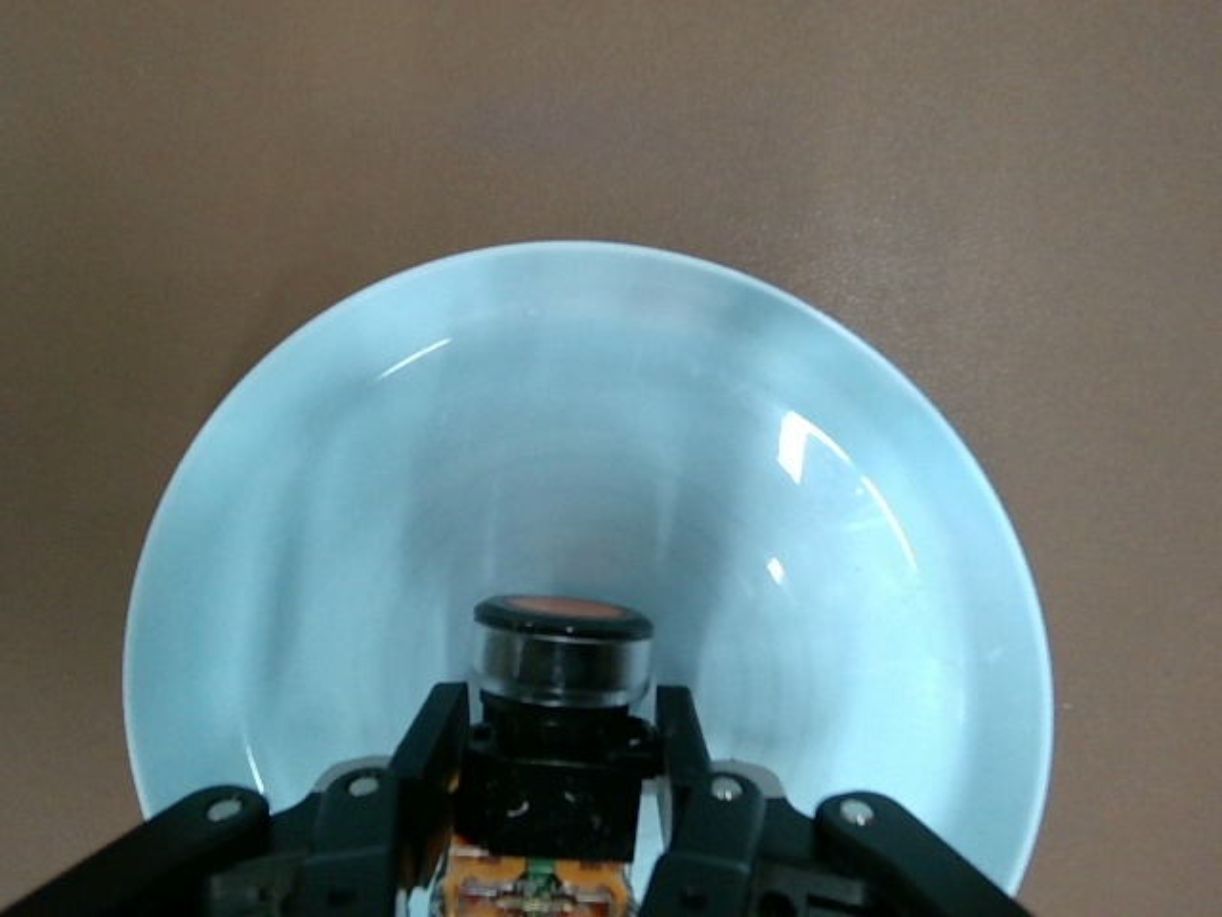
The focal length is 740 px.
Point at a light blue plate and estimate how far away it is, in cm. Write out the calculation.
Position in the image: (625, 425)
Edges: (159, 509), (1032, 586)
Size in pixels = sqrt((1032 - 159)^2 + (586 - 509)^2) = 876 px
True size: about 17.2 cm
Distance = focal length * true size / size in pixels = 740 * 17.2 / 876 = 14.5 cm
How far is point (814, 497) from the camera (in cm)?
14.9
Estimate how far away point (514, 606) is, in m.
0.140
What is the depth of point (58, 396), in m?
0.168
